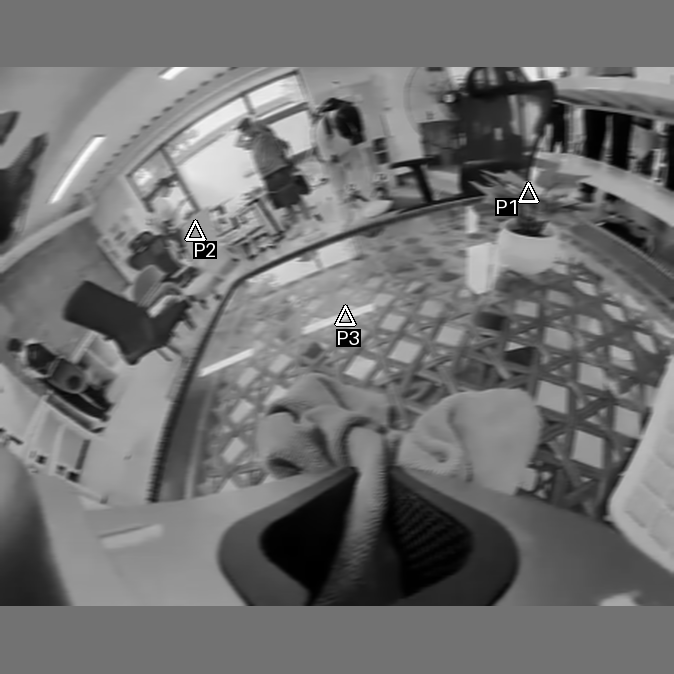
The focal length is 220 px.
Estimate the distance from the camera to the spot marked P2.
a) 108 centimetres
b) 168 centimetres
b) 168 centimetres
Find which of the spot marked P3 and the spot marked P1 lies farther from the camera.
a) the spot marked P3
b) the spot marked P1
a) the spot marked P3
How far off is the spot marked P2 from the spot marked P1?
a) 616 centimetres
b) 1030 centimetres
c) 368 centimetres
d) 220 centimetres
d) 220 centimetres
